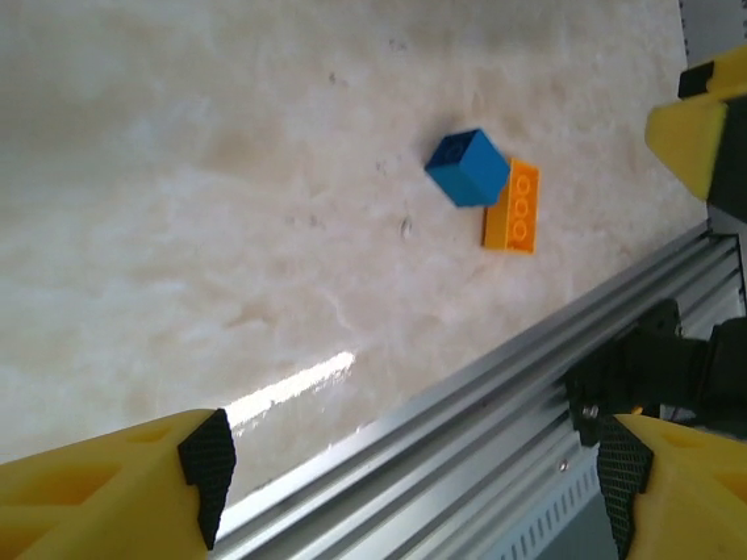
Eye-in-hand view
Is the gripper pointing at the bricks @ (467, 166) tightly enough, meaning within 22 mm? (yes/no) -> no
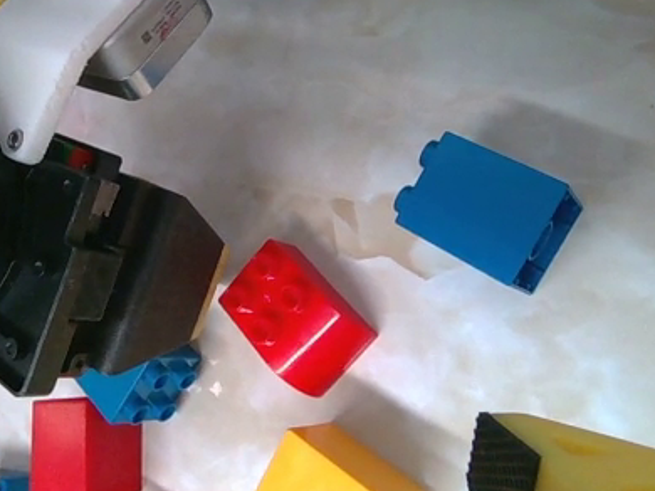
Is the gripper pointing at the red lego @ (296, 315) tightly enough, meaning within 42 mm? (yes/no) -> no
